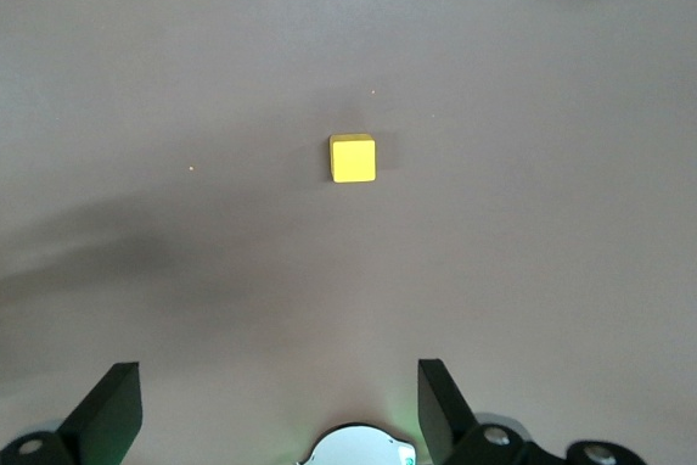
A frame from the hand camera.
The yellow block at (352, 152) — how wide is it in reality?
Around 5.1 cm across.

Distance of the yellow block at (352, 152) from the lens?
Depth: 55.0 cm.

